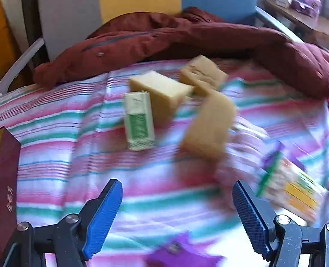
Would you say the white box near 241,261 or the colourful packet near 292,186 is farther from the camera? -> the colourful packet
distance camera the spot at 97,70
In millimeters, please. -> 350 mm
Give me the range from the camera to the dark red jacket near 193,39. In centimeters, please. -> 33.5 cm
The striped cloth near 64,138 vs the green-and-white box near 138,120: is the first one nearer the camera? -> nope
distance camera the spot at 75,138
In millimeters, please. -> 284 mm
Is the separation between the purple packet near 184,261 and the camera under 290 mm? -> yep
